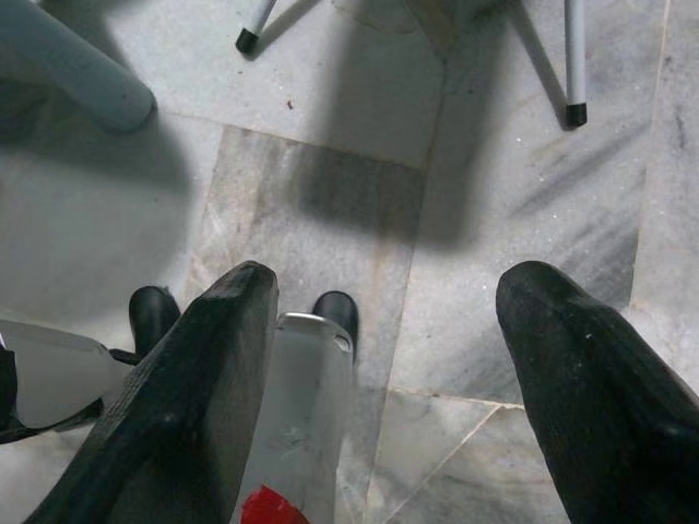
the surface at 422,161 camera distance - 65.8 centimeters
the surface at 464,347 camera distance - 63.9 centimeters
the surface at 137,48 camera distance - 66.4 centimeters
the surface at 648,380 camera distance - 6.0 centimeters
